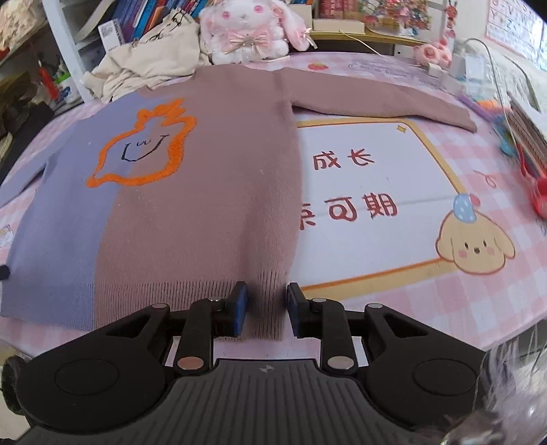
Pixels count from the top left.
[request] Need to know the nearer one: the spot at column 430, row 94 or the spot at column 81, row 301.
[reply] The spot at column 81, row 301
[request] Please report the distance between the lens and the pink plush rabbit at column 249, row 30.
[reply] 375 millimeters
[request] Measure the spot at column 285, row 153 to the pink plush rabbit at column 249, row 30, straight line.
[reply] 337 millimeters
